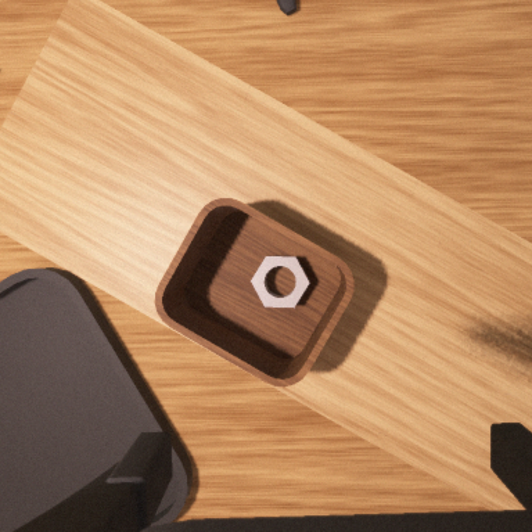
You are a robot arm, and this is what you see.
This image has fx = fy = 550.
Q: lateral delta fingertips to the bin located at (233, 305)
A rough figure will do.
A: 5cm to the left
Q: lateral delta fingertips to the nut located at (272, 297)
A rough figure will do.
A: 2cm to the left
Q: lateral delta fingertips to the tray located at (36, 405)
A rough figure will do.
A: 21cm to the left
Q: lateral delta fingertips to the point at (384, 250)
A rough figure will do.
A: 7cm to the right
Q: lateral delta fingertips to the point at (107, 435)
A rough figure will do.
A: 15cm to the left
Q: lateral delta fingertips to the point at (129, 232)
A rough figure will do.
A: 14cm to the left
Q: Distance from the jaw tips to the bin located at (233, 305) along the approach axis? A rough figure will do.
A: 31cm
